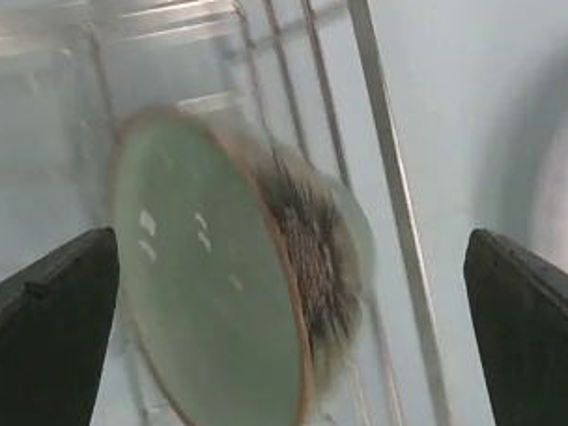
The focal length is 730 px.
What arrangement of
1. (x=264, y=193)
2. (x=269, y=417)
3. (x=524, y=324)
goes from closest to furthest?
(x=524, y=324), (x=264, y=193), (x=269, y=417)

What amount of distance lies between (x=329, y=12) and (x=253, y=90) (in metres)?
0.053

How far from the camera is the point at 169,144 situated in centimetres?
24.1

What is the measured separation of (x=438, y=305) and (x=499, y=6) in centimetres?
15.5

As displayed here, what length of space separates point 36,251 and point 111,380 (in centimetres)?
6.4

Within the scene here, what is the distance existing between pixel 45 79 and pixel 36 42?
0.053 feet

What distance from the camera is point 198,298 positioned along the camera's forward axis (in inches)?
10.04

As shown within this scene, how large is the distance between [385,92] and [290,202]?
5.54 inches

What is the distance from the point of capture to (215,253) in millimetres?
240

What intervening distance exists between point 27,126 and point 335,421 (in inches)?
7.69

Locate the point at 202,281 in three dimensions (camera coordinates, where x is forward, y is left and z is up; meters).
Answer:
(0.252, 0.028, -0.022)

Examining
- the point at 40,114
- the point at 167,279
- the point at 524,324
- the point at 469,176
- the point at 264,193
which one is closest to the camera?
the point at 524,324

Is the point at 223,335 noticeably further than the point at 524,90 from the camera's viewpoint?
No

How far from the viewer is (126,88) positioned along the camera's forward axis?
318 millimetres

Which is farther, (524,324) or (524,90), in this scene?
(524,90)

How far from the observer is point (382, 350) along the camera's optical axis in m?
0.359

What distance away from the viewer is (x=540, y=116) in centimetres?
37.8

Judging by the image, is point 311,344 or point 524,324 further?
point 311,344

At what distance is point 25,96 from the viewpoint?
308 millimetres

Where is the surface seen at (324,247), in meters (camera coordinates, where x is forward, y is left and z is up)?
(0.213, -0.011, -0.009)

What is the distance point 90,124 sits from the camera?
12.42 inches

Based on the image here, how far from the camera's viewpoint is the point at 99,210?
0.318m

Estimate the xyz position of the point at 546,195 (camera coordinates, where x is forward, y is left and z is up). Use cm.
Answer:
(34.0, -12.2, 0.9)
